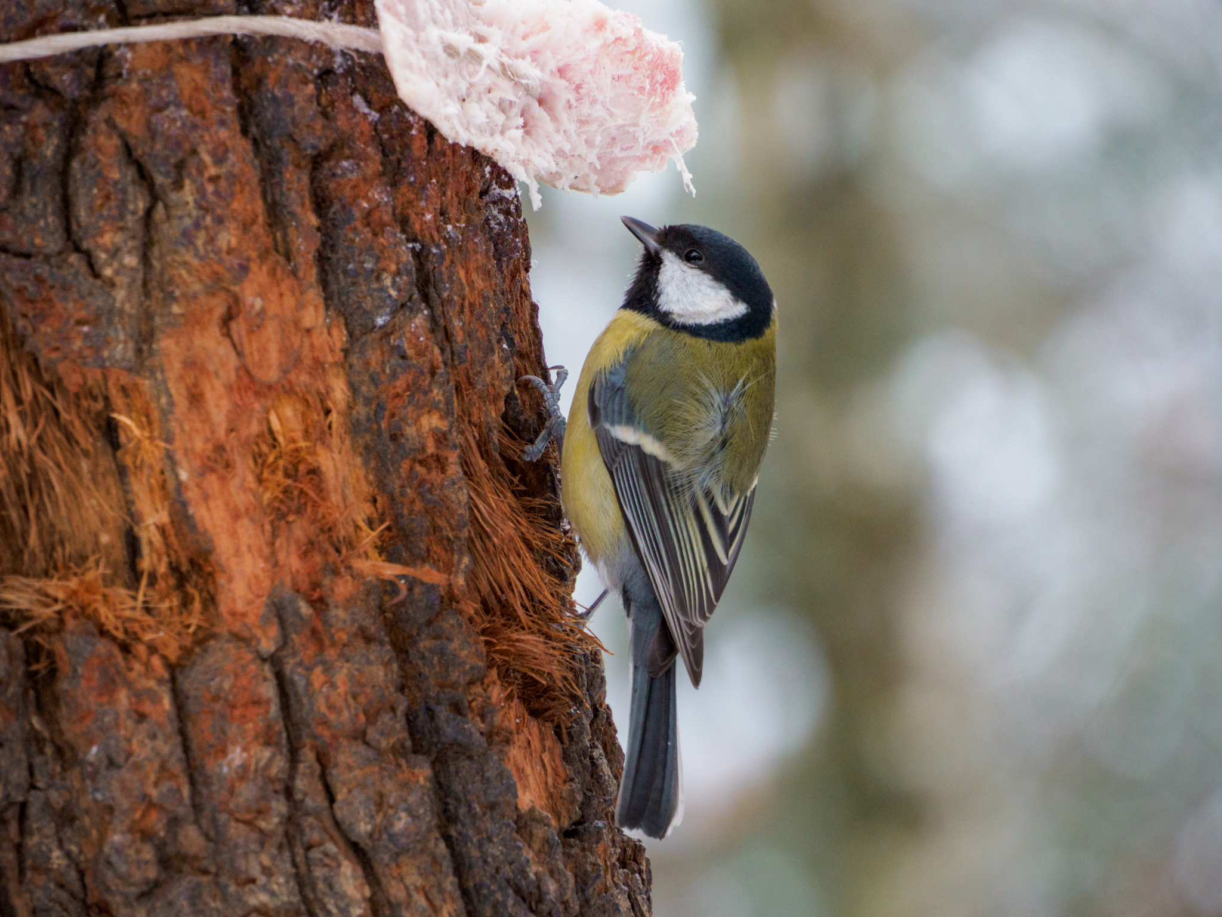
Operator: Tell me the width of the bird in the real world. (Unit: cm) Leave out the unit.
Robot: 4.7
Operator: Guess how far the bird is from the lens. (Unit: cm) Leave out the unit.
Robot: 29.5
